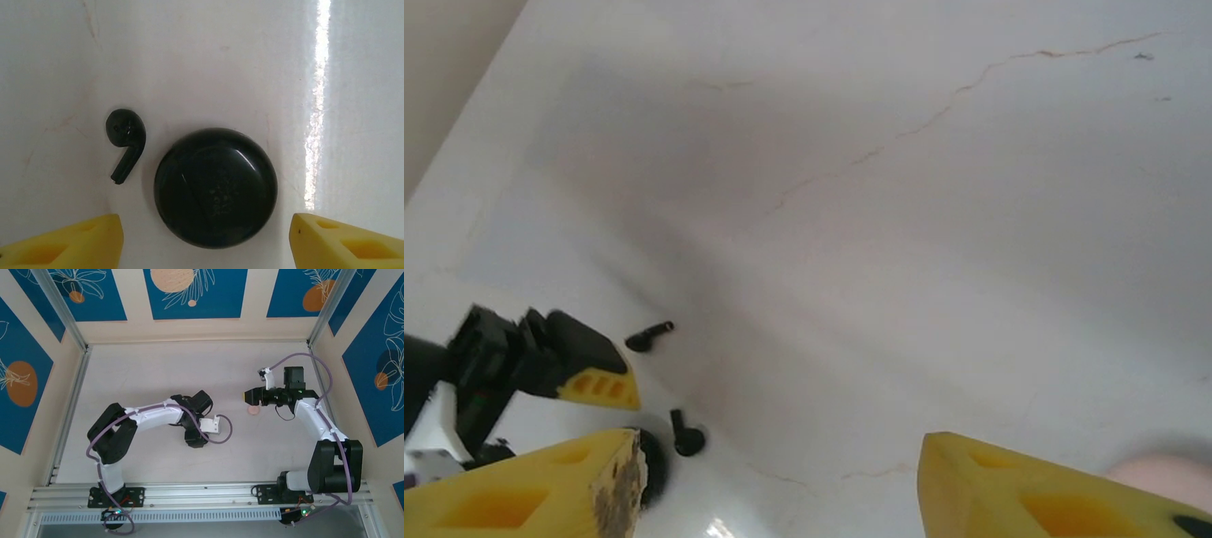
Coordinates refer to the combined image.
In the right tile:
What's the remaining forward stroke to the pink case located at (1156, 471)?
Approx. 6.6 centimeters.
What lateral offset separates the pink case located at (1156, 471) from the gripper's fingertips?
Approximately 13.2 centimeters to the right.
